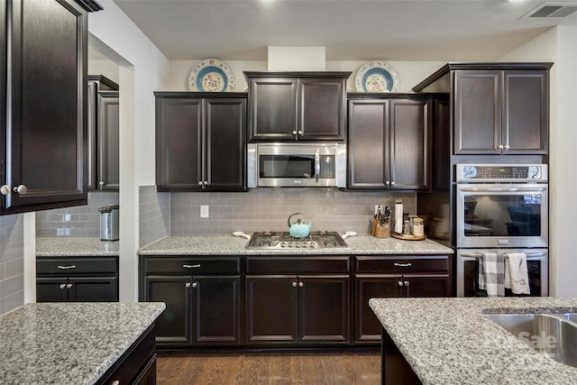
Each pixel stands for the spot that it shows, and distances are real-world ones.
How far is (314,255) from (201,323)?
1.14 m

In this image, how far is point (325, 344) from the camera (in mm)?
2645

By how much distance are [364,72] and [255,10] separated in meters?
1.43

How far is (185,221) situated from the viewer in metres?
3.30

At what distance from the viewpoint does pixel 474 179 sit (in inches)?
101

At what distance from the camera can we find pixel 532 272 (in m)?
2.60

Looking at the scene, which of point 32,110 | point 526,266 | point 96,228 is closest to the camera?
point 32,110

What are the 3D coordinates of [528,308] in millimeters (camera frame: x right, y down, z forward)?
(1086, 526, 1368)

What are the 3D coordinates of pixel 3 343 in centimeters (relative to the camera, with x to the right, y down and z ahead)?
(-105, 55, 111)

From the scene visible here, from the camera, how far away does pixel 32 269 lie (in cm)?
147

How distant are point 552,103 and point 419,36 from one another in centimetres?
126

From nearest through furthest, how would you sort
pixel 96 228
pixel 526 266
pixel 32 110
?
pixel 32 110
pixel 526 266
pixel 96 228

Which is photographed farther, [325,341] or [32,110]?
[325,341]

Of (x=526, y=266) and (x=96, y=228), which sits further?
(x=96, y=228)

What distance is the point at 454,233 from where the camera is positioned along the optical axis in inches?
103

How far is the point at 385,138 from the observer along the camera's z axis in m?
2.96

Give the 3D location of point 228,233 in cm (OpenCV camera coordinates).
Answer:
(-66, 45, 333)

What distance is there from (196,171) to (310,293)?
1.56 m

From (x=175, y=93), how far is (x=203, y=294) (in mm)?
1882

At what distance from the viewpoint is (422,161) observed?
9.70 feet

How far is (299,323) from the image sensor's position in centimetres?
263

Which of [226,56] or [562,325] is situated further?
[226,56]

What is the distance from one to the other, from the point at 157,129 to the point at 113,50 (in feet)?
2.65
